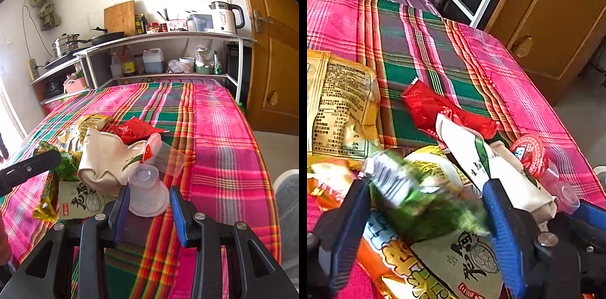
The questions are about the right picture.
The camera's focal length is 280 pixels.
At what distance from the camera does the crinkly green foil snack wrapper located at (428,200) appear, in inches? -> About 4.9 in
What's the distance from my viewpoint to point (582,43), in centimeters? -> About 138.2 cm
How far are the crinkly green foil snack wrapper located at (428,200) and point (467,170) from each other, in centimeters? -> About 5.0 cm
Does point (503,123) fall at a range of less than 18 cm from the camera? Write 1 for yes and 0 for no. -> 0
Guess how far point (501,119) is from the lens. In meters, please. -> About 0.298 m
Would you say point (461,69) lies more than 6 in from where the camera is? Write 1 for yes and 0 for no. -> 1
